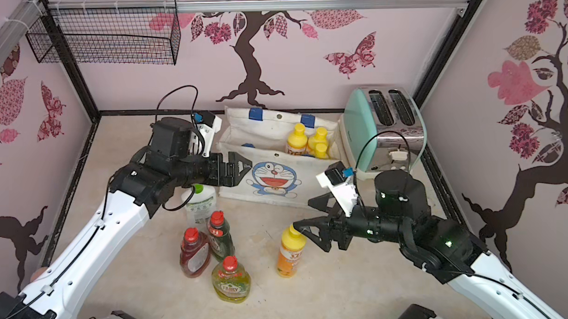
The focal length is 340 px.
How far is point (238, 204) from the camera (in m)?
0.995
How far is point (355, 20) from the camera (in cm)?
102.8
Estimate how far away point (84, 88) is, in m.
1.159
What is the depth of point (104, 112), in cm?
128.2
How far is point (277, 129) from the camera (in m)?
0.938
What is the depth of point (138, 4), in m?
0.929
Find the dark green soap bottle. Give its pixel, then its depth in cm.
(220, 239), 78.2 cm
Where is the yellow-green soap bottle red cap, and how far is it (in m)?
(231, 280), 0.727 m
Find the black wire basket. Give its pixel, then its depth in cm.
(132, 36), 81.5 cm
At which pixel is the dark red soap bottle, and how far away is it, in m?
(195, 252), 0.773 m
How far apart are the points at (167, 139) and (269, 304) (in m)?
0.524
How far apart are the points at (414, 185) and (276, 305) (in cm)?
49.4
